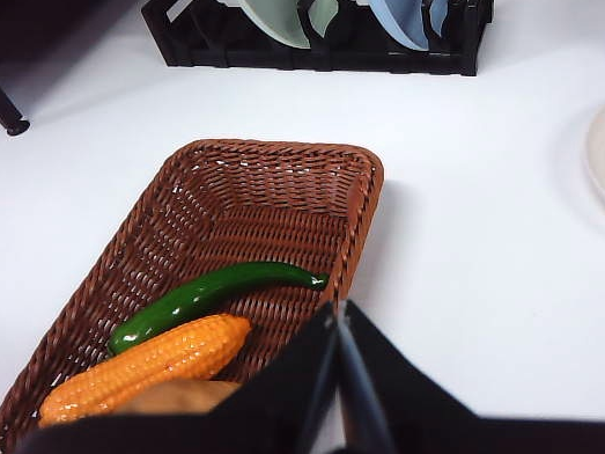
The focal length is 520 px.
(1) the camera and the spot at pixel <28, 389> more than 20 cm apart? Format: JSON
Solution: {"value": true}
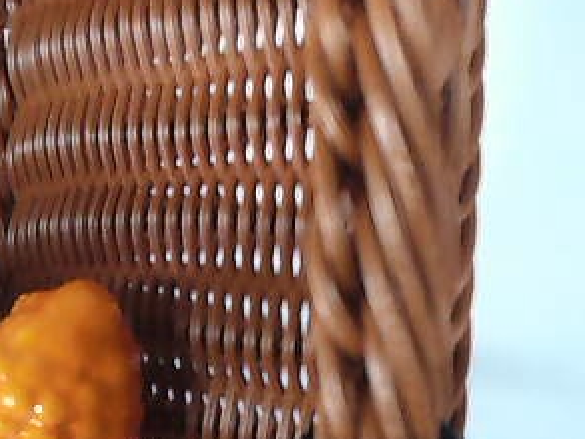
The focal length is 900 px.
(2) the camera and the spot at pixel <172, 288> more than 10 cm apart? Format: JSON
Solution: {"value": true}
